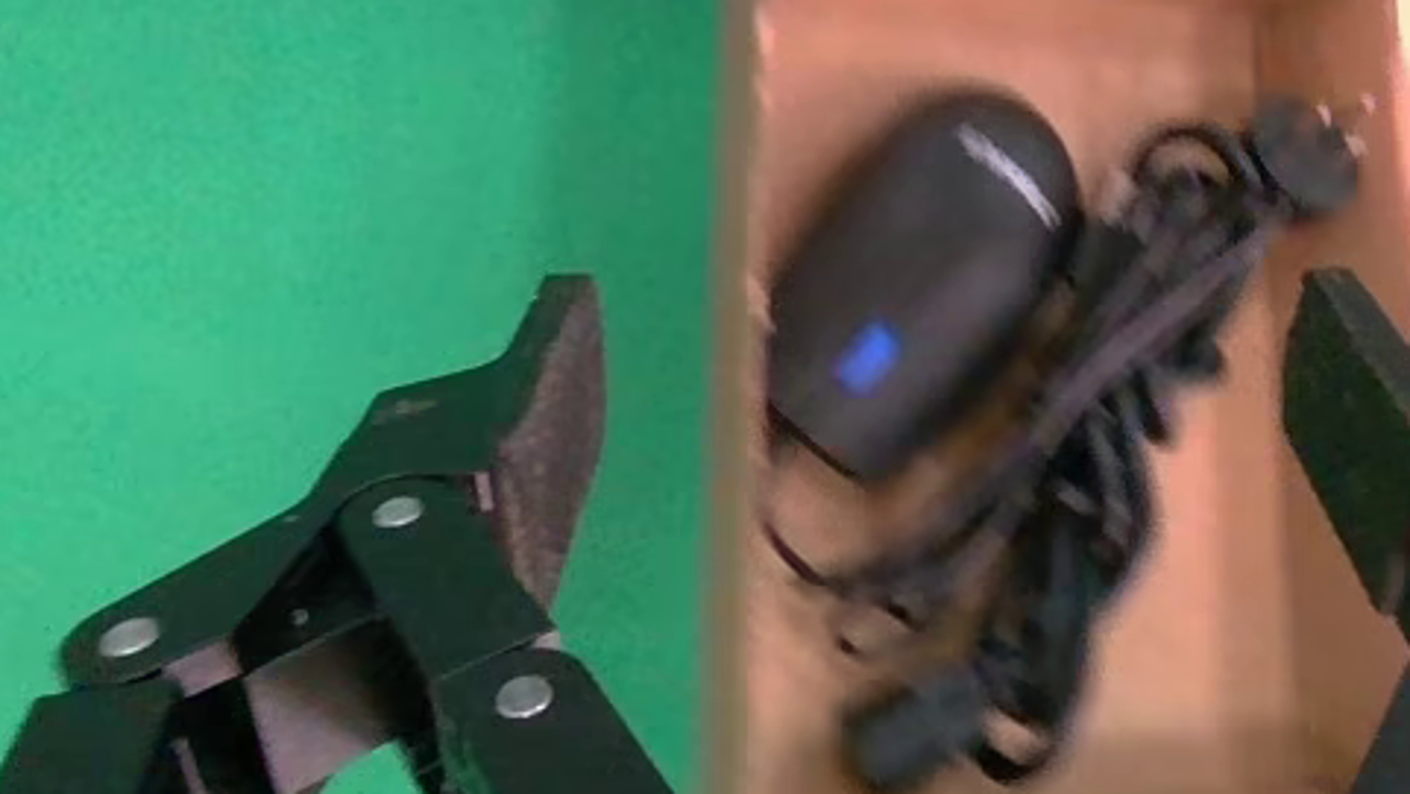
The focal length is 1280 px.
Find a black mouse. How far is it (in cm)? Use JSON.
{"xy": [921, 279], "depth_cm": 30.3}
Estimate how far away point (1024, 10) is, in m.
0.37
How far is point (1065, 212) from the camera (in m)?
0.32
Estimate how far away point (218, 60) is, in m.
0.28
